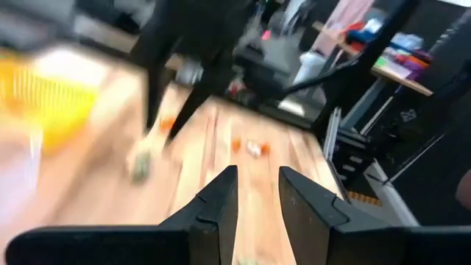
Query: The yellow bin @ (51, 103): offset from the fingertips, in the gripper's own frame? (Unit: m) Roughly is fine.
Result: left by 0.32, down by 0.03, forward by 0.29
